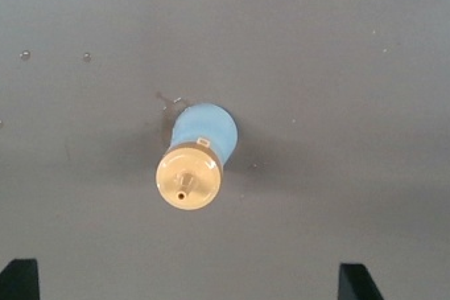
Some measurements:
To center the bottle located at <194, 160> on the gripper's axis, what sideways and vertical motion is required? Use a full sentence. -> Aligning the claw with the bottle located at <194, 160> in the gripper's frame takes 1.3 cm to the left and 2.8 cm down.
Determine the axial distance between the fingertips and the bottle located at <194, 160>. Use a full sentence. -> The along-axis distance from the fingertips to the bottle located at <194, 160> works out to 24.9 cm.
